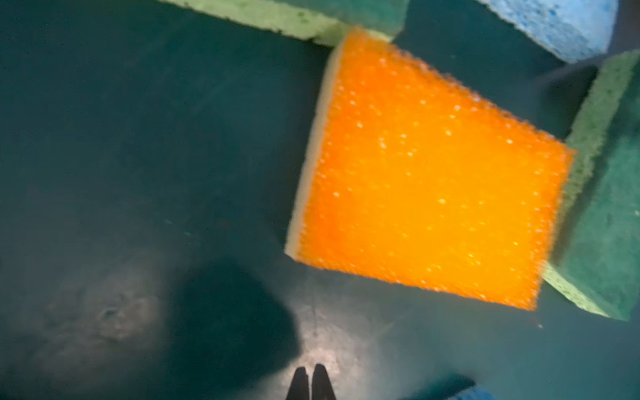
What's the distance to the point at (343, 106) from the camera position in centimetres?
Roughly 7.9cm.
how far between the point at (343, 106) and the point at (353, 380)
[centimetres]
Roughly 10.2cm.
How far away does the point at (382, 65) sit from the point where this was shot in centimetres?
Roughly 8.2cm.
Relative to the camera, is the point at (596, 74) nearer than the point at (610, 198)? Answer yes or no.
No.
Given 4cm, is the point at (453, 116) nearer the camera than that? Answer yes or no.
No.
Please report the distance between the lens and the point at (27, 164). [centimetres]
Roughly 6.9cm.
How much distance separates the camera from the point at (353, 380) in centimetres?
Roughly 10.9cm.
